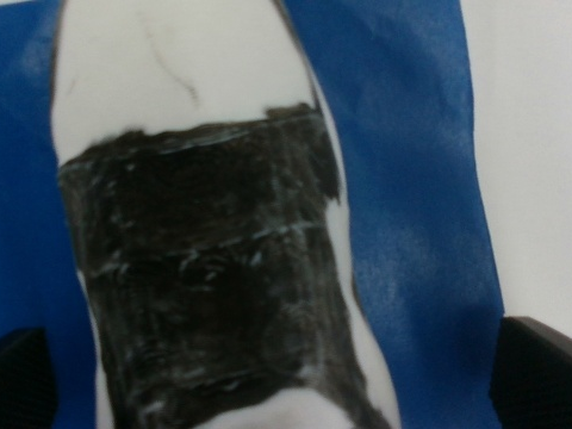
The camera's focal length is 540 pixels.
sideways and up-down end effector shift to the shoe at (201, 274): 0.015 metres to the left, 0.035 metres up
